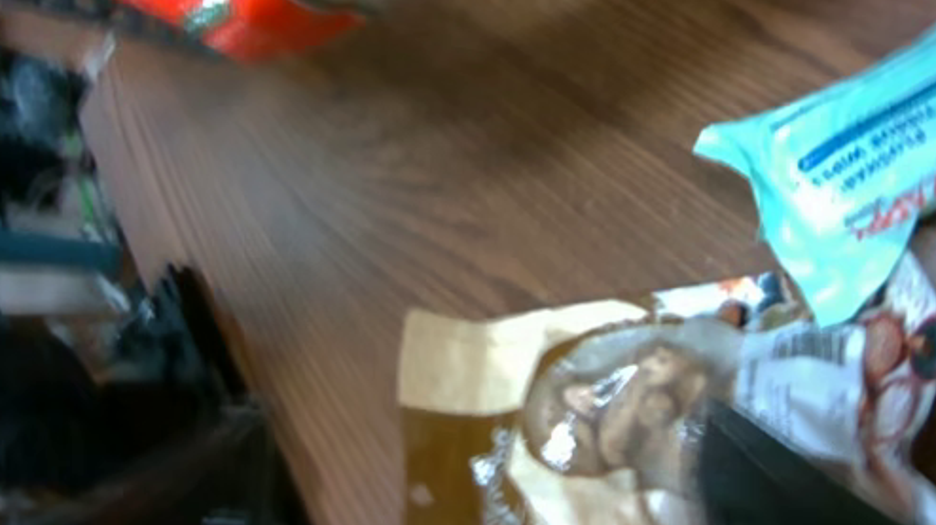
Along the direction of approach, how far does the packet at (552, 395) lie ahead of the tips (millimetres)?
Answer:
about 125 mm
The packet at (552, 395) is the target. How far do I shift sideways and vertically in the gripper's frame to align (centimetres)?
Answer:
right 2.8 cm and down 10.6 cm
